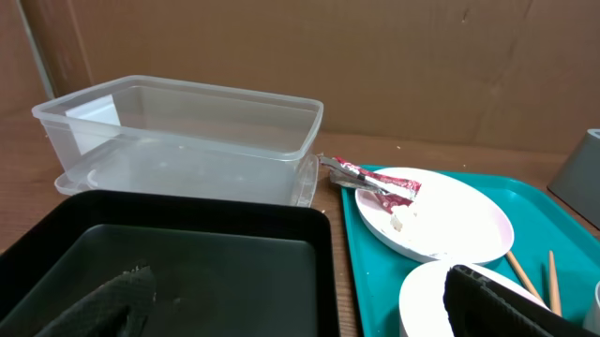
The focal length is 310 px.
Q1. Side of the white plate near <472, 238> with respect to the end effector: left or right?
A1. right

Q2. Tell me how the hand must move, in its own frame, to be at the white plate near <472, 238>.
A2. right: 20.1cm / down: 15.7cm / forward: 21.3cm

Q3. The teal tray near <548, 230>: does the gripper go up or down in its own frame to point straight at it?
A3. down

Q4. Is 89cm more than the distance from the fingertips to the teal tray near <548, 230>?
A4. yes

